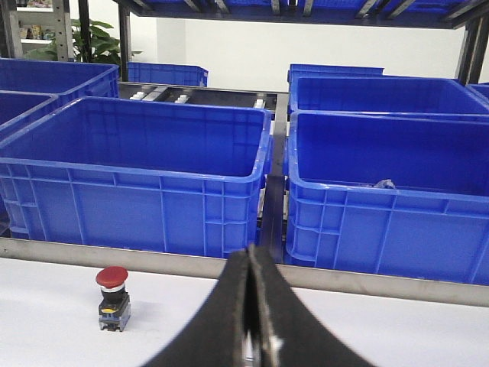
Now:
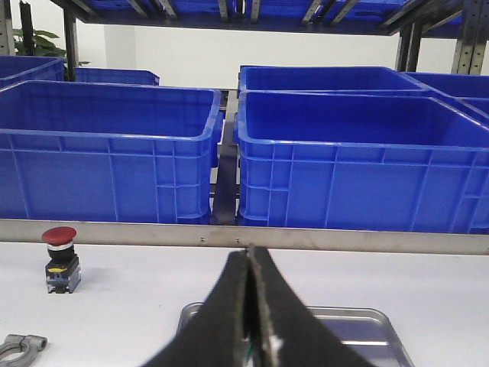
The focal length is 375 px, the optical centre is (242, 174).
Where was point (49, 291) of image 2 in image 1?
[101, 328]
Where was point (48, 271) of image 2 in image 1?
[101, 311]
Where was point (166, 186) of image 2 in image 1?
[215, 222]
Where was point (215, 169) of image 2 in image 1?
[263, 190]
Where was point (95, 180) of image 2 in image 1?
[146, 213]
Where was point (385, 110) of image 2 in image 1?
[448, 136]
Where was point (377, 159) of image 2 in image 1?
[438, 209]
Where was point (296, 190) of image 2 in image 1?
[347, 234]
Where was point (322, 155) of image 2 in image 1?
[378, 202]
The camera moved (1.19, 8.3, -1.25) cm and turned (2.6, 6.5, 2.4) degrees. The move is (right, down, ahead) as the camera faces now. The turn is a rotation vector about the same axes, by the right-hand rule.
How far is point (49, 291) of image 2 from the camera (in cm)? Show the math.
In image 1: (101, 328)
Lens distortion: small
Corrected for the turn = (101, 328) rotated by (-2.6, -6.5, -2.4) degrees = (54, 364)
Shift in y = 364 - 291 = 73 px
Pixels from centre = 364 - 174 = 190 px
Depth = (focal length * move down - pixels from centre * move ahead) / shift = (375 * 8.3 - 190 * (-1.25)) / 73 = (3112.5 - (-237.5)) / 73 = 3350 / 73 = 45.9 cm
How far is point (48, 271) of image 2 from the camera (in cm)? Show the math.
In image 1: (101, 311)
Lens distortion: small
Corrected for the turn = (101, 311) rotated by (-2.6, -6.5, -2.4) degrees = (54, 345)
Shift in y = 345 - 271 = 74 px
Pixels from centre = 345 - 174 = 171 px
Depth = (focal length * move down - pixels from centre * move ahead) / shift = (375 * 8.3 - 171 * (-1.25)) / 74 = (3112.5 - (-213.75)) / 74 = 3326.25 / 74 = 44.9 cm
